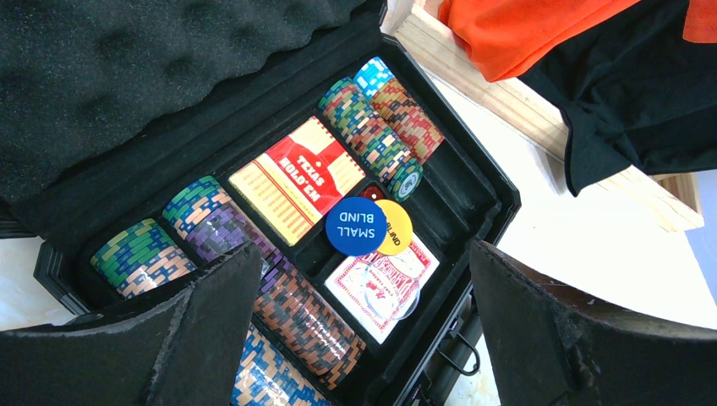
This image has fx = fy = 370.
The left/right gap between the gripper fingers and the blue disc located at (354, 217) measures 0.3 inches left.
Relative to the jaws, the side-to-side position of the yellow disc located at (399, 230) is 1.1 inches right.
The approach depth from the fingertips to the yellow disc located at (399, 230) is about 3.9 inches.
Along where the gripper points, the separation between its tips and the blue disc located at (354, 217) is 3.8 inches.
